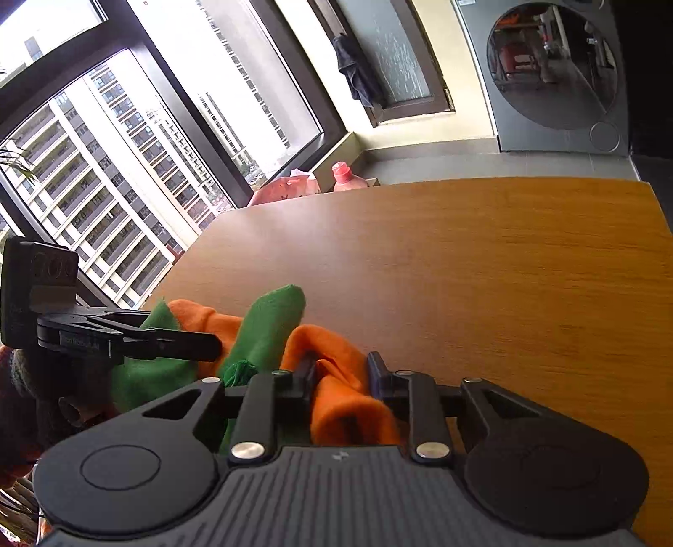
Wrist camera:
How far into the scene is the spot at pixel (x=333, y=92), counting from the camera? (in centimetres)
roughly 138.1 cm
Figure out whether the spot at pixel (x=475, y=158) or the spot at pixel (x=150, y=229) is nearer the camera.
the spot at pixel (x=150, y=229)
quick q: the spot at pixel (x=504, y=360) under 30 cm from the cam?
yes
Need depth of the spot at pixel (x=234, y=207) from the camera. (in centimetres)
roughly 122.0 cm
What's the depth of the spot at pixel (x=144, y=269) in this frame? (in centimetres)
roughly 96.3 cm
What's the camera depth reading for the spot at pixel (x=529, y=273)? (in centimetres)
roughly 17.7 cm
